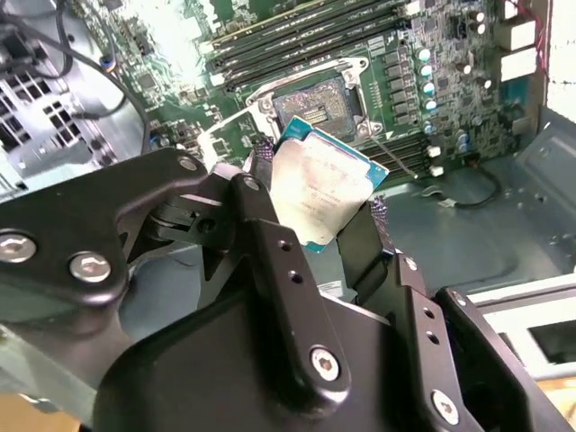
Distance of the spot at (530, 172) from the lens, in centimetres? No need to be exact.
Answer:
That's 25 cm.
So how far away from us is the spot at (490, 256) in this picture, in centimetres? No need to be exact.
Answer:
The depth is 24 cm.
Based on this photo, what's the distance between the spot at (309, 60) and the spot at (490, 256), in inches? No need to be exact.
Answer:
Estimated: 8 in.
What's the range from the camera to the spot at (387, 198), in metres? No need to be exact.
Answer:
I'd say 0.34 m.
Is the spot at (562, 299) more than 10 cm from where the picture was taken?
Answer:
yes
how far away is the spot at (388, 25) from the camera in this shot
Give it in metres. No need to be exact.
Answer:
0.26 m from the camera.
